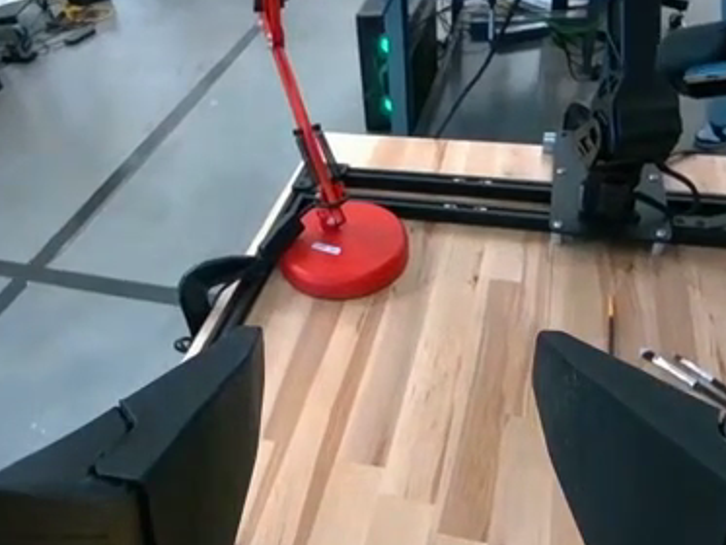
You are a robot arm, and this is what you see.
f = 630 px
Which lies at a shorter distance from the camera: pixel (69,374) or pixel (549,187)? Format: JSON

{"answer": "pixel (549,187)"}

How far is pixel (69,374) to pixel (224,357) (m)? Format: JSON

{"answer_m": 2.11}

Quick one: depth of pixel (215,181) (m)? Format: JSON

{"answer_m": 2.78}

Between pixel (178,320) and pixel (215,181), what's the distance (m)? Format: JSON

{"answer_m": 0.86}

